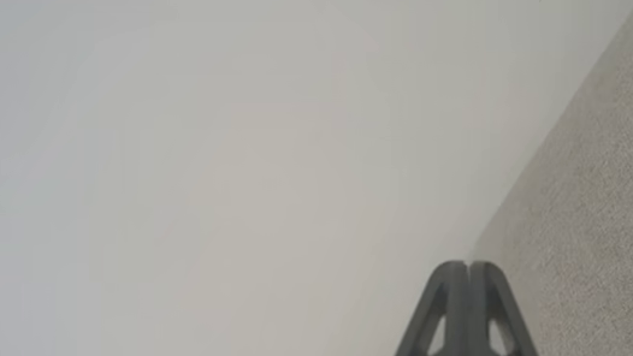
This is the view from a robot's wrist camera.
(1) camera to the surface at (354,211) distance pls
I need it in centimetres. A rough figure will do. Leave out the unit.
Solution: 56
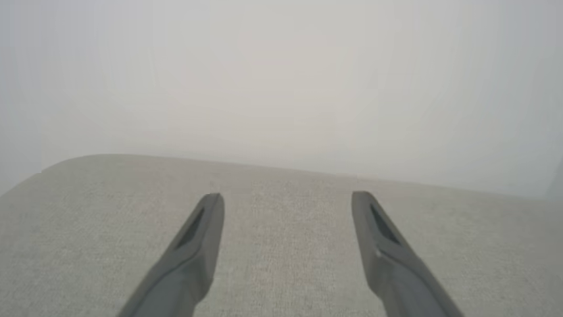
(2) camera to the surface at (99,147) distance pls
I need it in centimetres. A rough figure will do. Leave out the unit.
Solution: 69
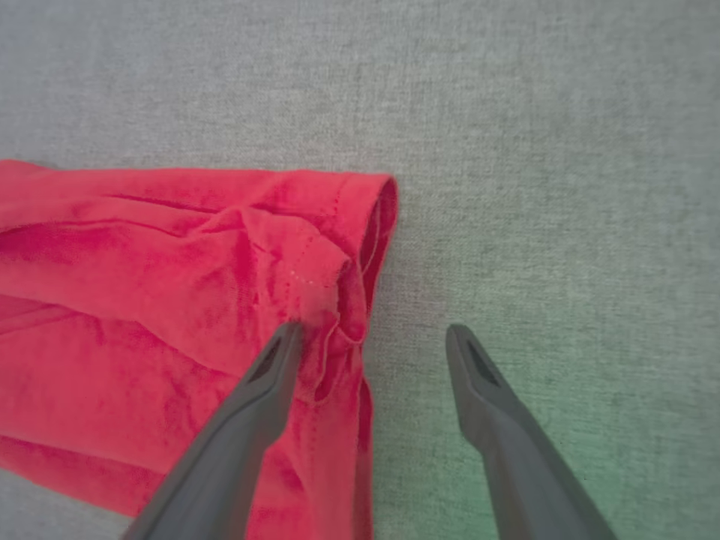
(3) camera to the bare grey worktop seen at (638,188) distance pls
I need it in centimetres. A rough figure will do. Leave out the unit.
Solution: 11
